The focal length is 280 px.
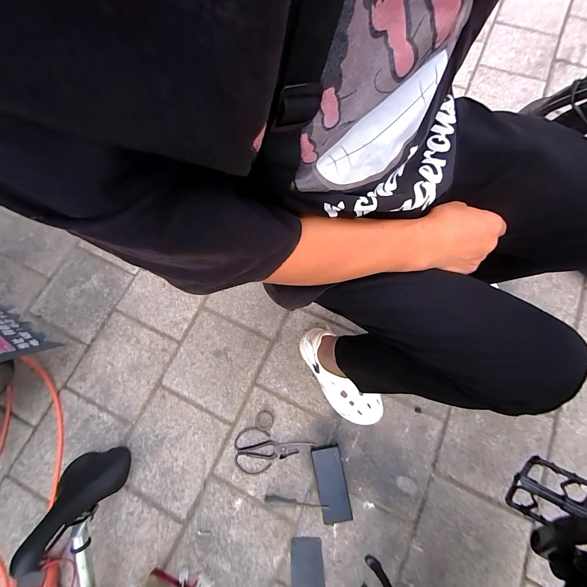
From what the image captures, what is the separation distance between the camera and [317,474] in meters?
0.70

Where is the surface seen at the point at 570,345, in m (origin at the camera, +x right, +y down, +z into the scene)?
(0.347, 0.065, 0.353)

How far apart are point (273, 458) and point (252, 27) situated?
0.82 metres

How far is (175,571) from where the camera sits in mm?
669

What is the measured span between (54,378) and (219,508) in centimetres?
58.7

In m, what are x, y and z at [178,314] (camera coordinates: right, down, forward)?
(-0.353, 0.065, 0.862)

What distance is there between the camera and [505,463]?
69.9 cm

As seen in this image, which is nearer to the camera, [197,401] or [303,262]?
[303,262]

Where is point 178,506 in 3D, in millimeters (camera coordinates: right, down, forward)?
(-291, 536, 709)

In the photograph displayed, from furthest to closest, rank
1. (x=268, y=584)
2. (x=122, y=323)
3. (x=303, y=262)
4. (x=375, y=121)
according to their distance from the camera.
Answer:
1. (x=122, y=323)
2. (x=268, y=584)
3. (x=303, y=262)
4. (x=375, y=121)

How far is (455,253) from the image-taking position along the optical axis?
35.5 cm

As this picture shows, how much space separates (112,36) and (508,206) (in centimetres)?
45.6

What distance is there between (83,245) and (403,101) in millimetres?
1040

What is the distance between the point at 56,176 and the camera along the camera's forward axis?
0.12 m

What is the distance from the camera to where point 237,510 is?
27.54 inches

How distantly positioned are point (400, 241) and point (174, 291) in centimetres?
74.2

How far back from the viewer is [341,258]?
333mm

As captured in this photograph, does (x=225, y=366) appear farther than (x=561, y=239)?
Yes

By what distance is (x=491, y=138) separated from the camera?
38.3 centimetres

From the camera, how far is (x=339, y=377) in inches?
26.28

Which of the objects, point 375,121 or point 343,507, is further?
point 343,507

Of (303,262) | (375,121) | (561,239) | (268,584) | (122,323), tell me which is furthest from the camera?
(122,323)

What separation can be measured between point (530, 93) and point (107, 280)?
5.196 feet
